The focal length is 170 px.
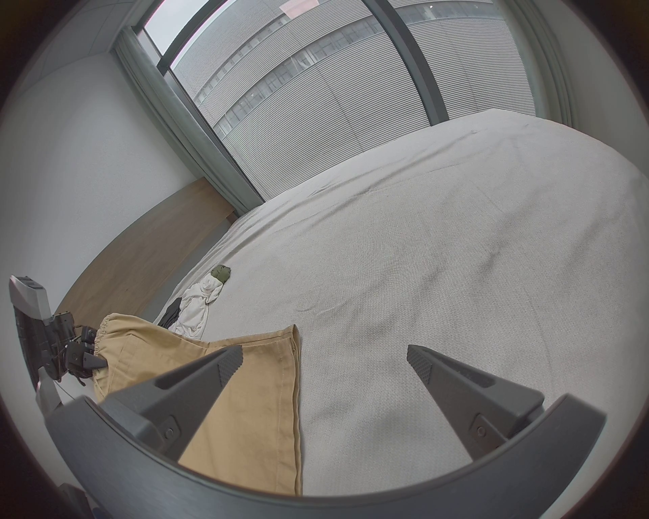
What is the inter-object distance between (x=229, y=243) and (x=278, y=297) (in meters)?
0.693

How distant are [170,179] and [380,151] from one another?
4.723ft

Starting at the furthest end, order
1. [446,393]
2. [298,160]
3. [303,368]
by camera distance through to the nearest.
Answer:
[298,160] > [303,368] > [446,393]

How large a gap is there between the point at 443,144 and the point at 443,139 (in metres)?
0.082

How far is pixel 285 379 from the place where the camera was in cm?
16.9

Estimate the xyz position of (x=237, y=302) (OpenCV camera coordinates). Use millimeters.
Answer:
(-190, 93, 359)

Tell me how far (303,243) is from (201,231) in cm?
107.8

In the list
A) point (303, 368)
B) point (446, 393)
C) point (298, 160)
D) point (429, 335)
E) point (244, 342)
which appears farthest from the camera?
point (298, 160)

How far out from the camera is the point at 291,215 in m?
0.586

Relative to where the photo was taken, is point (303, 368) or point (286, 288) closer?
point (303, 368)

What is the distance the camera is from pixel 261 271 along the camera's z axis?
403 millimetres

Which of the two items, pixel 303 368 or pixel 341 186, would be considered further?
pixel 341 186

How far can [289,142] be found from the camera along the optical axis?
1.027m

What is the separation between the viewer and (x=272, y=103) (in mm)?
859

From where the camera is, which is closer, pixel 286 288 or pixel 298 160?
pixel 286 288

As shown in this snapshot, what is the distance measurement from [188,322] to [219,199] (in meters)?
1.200

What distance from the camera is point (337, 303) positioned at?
0.702 ft

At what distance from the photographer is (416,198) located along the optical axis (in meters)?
0.284

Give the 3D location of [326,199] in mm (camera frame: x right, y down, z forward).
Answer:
(8, -188, 520)

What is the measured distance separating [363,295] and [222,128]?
154.3 centimetres

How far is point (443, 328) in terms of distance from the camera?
0.126 m

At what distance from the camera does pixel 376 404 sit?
0.365 feet

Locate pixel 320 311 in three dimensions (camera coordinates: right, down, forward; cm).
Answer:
(-0.4, 6.4, 21.9)
